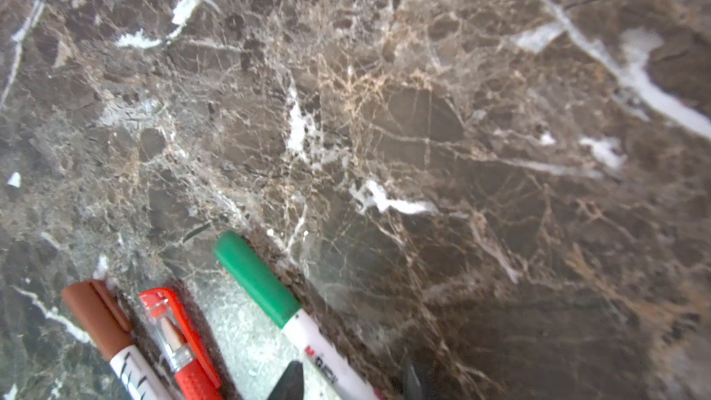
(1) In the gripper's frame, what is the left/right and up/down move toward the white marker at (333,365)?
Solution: Left by 0.6cm, down by 0.8cm.
